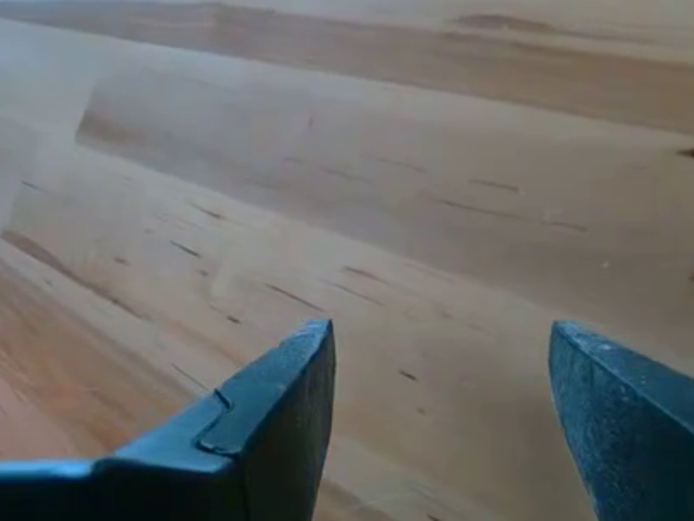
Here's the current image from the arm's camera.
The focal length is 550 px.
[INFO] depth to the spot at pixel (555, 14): 5.1 inches
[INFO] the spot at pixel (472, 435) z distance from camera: 4.8 inches
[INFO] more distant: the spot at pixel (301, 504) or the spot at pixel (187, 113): the spot at pixel (187, 113)
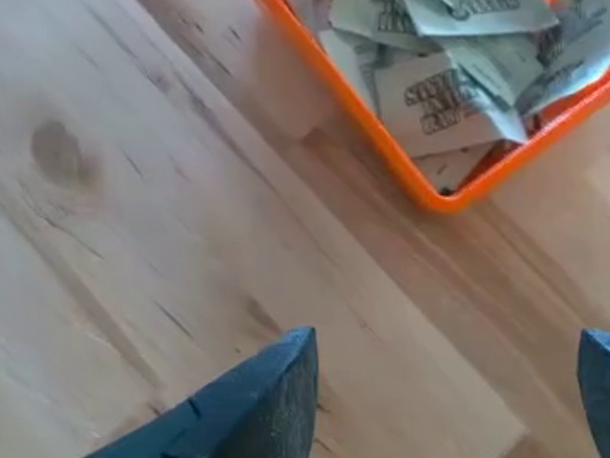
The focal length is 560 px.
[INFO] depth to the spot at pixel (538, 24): 8.0 inches
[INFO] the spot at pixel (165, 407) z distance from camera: 8.3 inches
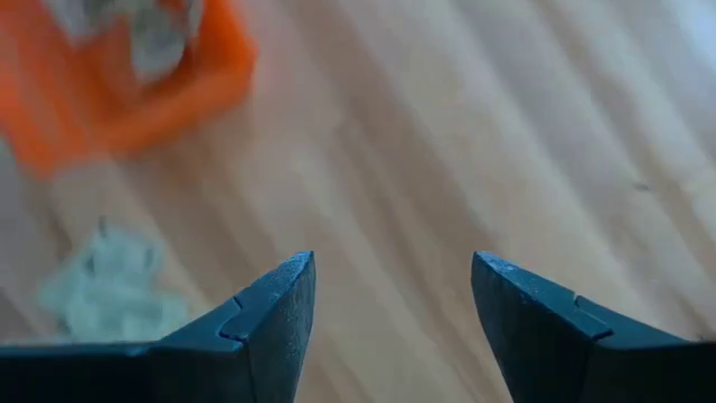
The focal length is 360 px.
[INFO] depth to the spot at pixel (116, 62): 8.2 inches
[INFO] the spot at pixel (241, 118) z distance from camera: 8.4 inches
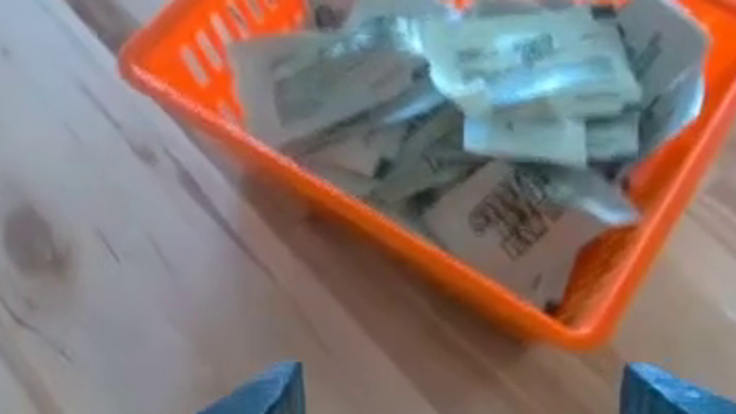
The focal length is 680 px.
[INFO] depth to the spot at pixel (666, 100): 7.2 inches
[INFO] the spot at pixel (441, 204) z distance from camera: 8.2 inches
